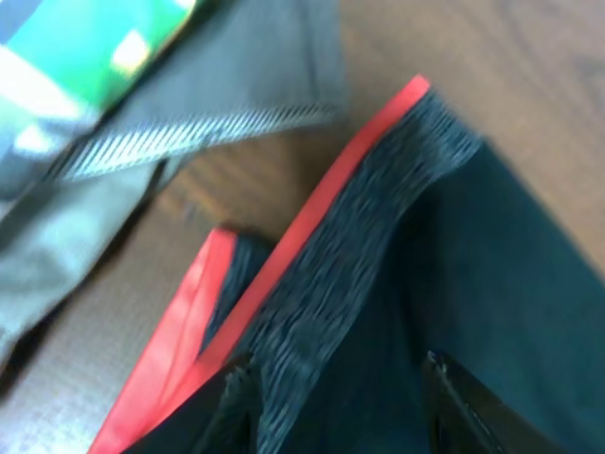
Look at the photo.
Determine whether point (591,97) is positioned farther from the camera than point (62,231).
A: Yes
B: No
Answer: A
Next: point (61,433) or point (519,362), which is closer to the camera?
A: point (519,362)
B: point (61,433)
Answer: B
Estimate depth: point (83,154).
A: 144 mm
B: 263 mm
C: 483 mm
Answer: A
What's the camera's distance to point (311,402)?
A: 180 mm
B: 27 mm
C: 51 mm
D: 96 mm
Answer: A
400 mm: is point (459,43) farther than that from the camera?
A: Yes
B: No
Answer: B
